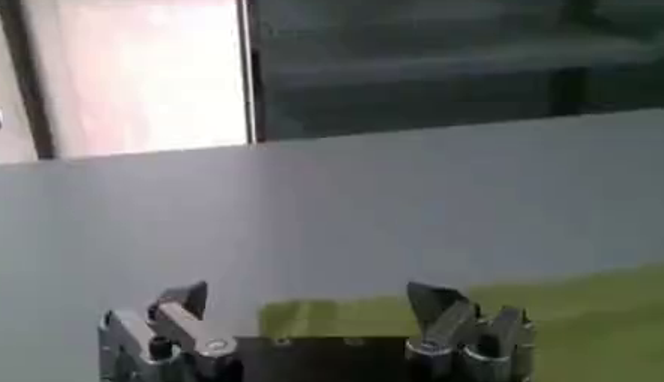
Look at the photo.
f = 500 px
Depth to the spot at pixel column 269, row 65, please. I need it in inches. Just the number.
41.7
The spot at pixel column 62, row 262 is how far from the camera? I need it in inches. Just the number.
12.2
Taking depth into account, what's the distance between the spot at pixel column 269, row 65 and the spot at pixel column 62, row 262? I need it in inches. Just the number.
32.1
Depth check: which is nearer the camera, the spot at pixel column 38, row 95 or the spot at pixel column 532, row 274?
spot at pixel column 532, row 274
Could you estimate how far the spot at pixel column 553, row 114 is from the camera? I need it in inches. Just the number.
61.7
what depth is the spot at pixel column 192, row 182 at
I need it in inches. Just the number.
16.4
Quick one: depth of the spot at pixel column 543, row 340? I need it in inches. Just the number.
10.2
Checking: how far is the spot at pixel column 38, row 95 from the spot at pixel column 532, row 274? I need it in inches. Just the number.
63.8
